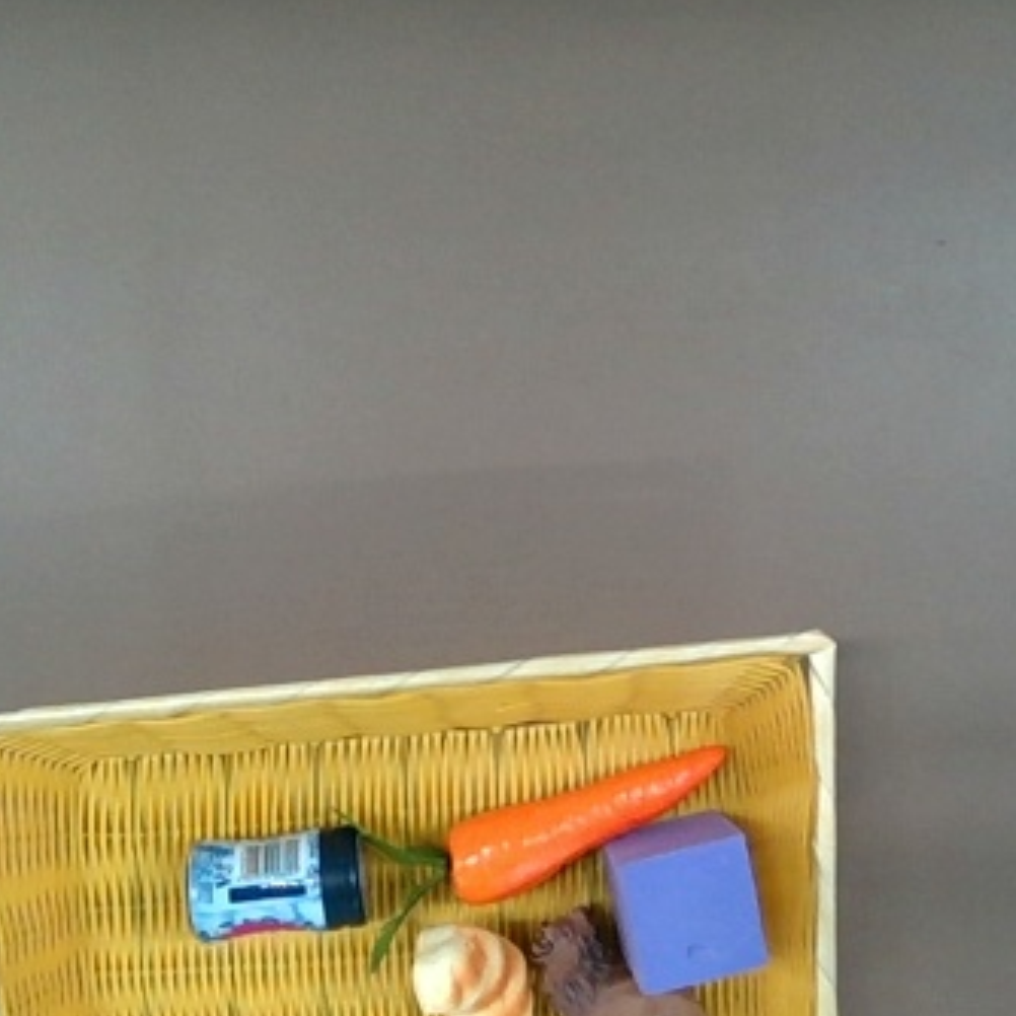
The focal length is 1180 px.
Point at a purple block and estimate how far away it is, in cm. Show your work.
Location: (679, 871)
Endpoints: (666, 823), (705, 979)
Size in pixels = sqrt((705 - 666)^2 + (979 - 823)^2) = 161 px
Actual size: about 7.2 cm
Depth = focal length * actual size / size in pixels = 1180 * 7.2 / 161 = 52.8 cm
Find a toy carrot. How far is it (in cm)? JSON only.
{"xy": [503, 850], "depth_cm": 54.6}
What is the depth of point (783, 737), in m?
0.536
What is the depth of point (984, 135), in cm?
54.7
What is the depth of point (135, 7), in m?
0.528
